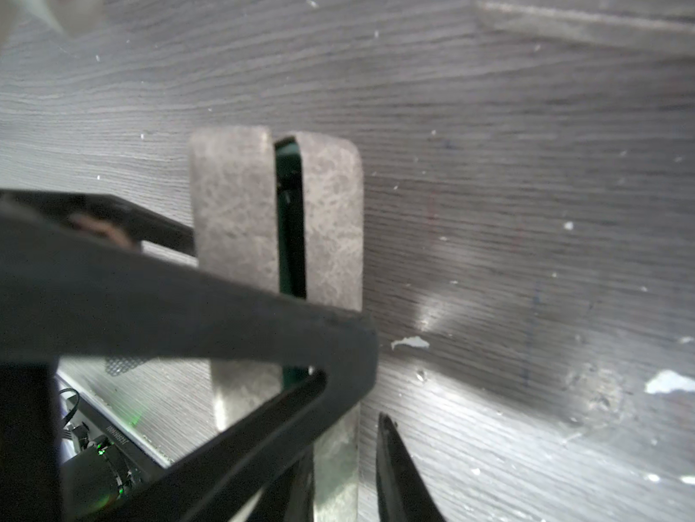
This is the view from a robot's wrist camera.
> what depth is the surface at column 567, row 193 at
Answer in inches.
3.2 inches
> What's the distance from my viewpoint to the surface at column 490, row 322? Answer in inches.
3.9 inches
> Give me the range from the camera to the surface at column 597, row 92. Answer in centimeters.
7.4 centimeters
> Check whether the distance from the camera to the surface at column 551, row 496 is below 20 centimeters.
Yes
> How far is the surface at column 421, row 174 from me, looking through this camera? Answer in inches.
4.0 inches
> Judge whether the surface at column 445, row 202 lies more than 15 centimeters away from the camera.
No
